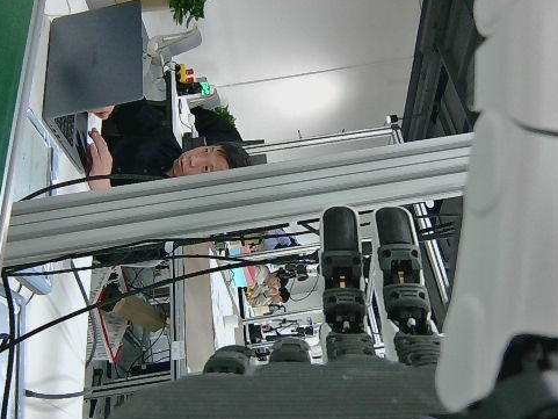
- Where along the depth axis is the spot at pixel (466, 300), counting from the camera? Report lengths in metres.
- 0.104 metres.
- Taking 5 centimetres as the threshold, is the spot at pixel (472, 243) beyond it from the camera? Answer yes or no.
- Yes.
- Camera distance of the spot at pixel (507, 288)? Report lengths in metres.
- 0.097 metres.
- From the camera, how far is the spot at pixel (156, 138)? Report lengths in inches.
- 70.8 inches.
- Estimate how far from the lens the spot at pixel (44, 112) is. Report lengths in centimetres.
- 120.7 centimetres.
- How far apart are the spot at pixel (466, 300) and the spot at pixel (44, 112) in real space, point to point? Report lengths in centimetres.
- 125.8 centimetres.
